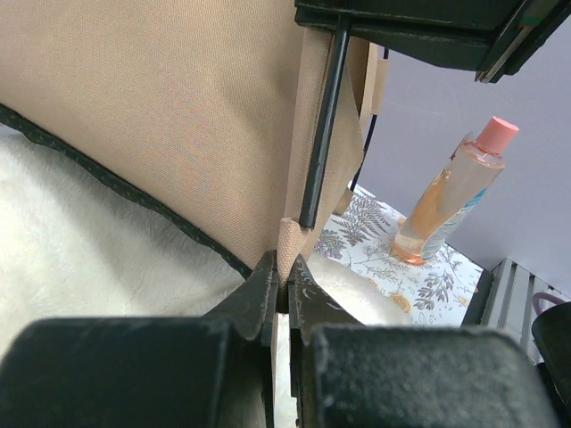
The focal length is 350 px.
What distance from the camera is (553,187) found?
1.655ft

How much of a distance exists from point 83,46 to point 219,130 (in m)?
0.097

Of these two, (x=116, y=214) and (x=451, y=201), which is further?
(x=451, y=201)

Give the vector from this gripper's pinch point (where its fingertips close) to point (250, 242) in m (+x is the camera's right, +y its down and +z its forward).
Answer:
(-0.015, -0.008, 0.008)

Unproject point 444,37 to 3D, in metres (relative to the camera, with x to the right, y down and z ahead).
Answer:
(0.061, -0.069, 0.133)

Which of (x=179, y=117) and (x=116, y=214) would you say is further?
(x=116, y=214)

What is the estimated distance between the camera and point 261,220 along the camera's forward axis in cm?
15.6

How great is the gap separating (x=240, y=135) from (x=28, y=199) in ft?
0.455

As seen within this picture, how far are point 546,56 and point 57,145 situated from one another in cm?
56.7

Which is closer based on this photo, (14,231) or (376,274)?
(14,231)

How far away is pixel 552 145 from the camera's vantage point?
487 millimetres

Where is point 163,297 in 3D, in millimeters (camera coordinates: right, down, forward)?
(-78, 51, 221)

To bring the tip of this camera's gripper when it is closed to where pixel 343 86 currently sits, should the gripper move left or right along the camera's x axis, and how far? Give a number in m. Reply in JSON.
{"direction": "right", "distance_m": 0.026}

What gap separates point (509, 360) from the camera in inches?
1.26

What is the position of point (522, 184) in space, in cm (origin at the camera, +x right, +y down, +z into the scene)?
(35.9, -5.1, 52.5)

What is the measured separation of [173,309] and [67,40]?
0.166 metres

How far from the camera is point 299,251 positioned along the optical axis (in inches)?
5.35

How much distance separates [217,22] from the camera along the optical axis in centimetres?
17.5

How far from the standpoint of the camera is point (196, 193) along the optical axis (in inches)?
6.63

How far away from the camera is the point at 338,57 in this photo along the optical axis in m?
0.135

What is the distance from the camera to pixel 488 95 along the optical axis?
510 millimetres

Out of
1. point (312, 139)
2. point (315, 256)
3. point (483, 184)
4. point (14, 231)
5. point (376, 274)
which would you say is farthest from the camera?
point (376, 274)

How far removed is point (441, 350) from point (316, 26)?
14.2 centimetres

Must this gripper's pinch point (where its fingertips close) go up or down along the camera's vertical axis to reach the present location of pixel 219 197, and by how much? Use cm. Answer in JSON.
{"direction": "up", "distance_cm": 2.9}

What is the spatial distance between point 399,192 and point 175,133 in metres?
0.528

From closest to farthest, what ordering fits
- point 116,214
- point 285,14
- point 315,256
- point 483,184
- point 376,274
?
point 285,14 → point 116,214 → point 315,256 → point 483,184 → point 376,274

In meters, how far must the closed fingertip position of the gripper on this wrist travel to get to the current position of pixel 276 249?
0.007
